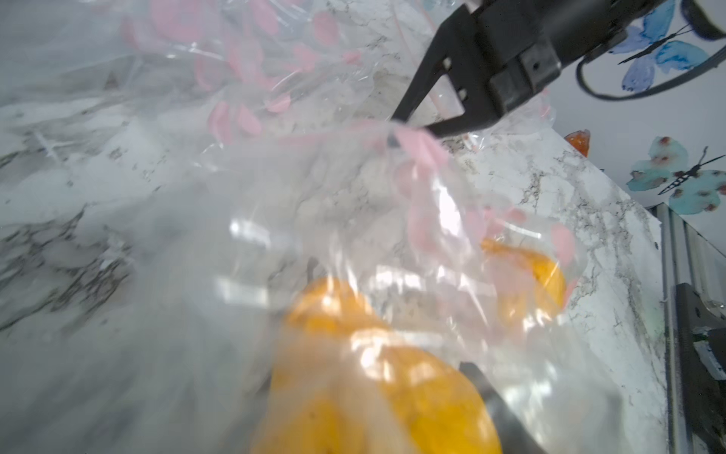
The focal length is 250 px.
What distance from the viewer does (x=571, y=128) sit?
50.2 cm

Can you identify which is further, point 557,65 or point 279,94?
point 279,94

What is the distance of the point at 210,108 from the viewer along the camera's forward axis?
21.3 cm

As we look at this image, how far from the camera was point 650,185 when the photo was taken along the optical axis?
472 millimetres

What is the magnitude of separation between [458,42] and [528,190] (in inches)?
9.89

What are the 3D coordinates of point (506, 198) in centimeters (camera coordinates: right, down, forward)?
(17.1, -3.8, 31.1)

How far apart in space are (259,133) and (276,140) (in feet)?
0.05

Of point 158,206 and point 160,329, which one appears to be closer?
point 160,329

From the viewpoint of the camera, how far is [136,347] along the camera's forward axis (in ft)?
0.43

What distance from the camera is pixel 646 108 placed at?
0.43 meters

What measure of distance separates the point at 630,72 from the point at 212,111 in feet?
2.03

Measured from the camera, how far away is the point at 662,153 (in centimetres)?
44.3

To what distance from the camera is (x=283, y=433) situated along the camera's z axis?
4.47 inches

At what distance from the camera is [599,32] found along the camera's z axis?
0.436ft

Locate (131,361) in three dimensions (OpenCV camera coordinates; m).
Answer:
(-0.118, 0.061, 0.127)

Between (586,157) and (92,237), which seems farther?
(586,157)

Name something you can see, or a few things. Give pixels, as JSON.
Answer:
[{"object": "pear", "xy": [353, 353]}]

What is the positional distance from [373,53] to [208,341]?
38.2 cm
